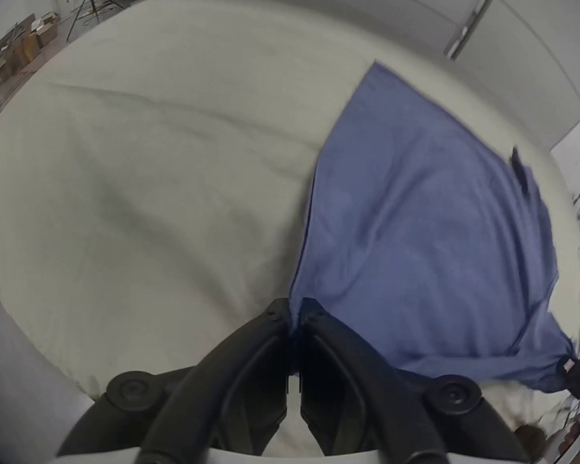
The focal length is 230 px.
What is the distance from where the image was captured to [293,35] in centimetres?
35.2

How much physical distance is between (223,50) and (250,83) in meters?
0.117

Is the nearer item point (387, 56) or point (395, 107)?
point (395, 107)

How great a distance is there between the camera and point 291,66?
0.300m

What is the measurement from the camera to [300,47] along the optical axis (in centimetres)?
33.5

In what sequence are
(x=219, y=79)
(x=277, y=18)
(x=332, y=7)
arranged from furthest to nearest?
1. (x=332, y=7)
2. (x=277, y=18)
3. (x=219, y=79)

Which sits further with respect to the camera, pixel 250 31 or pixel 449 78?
pixel 449 78

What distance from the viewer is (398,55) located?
0.443 meters

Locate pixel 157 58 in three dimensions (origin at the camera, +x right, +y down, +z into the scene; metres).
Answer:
(-0.228, -0.280, 0.256)

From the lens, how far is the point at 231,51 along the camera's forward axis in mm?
290

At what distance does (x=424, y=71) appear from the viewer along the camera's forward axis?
43.8cm

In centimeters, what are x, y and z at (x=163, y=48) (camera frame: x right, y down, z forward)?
(-23.4, -32.0, 26.9)

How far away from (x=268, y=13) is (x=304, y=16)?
4.25 inches

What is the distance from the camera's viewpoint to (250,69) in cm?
27.8

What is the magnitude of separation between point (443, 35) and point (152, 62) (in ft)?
4.579

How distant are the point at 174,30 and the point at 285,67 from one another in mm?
282

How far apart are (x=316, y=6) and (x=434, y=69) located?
1.522ft

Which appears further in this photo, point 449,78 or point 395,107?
point 449,78

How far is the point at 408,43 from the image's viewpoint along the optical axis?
0.539 meters

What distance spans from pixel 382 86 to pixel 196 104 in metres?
0.288

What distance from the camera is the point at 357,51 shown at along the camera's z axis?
37.9 cm

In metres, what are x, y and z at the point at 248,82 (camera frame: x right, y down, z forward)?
(-0.061, -0.210, 0.267)

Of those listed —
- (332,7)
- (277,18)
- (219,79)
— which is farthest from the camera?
(332,7)
